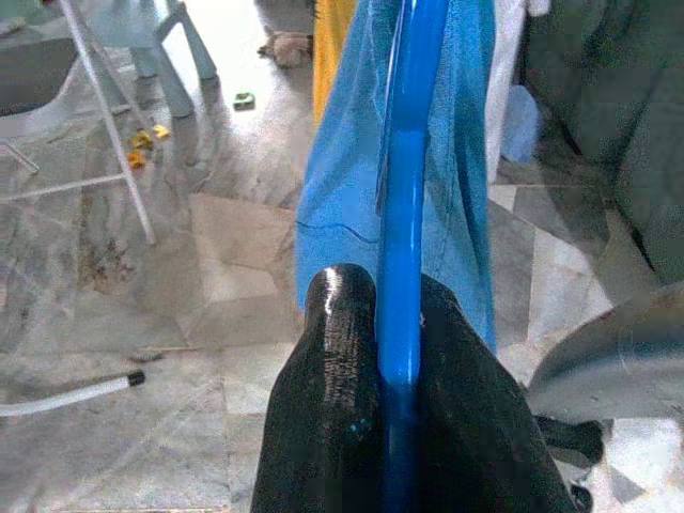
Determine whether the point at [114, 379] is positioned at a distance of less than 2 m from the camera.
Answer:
Yes.
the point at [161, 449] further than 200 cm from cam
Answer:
No.
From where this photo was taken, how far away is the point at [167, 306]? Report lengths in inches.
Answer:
39.6 in.
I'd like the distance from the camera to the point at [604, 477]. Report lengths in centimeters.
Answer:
75.2 cm.
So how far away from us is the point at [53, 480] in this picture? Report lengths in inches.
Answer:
31.6 in.
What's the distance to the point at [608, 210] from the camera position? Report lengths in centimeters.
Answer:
112.4 cm.
